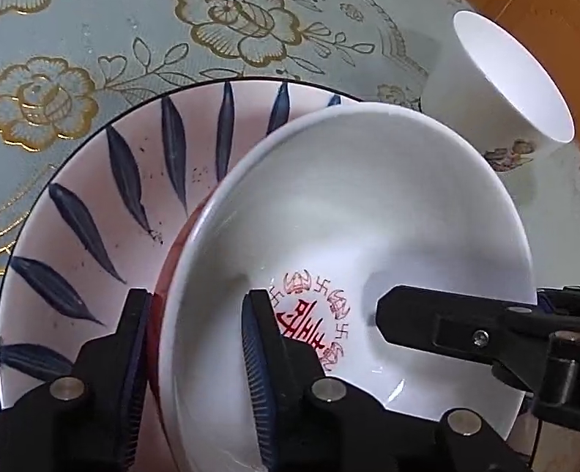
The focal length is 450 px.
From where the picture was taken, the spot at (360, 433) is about 69 millimeters away.
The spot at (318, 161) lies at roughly 124 millimeters from the camera.
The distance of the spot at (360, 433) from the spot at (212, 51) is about 221 millimeters.
